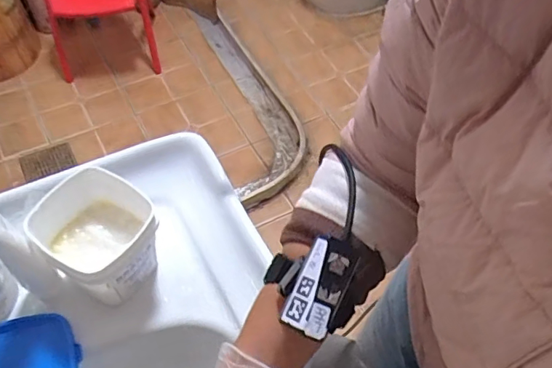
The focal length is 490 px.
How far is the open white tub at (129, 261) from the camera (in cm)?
47.6
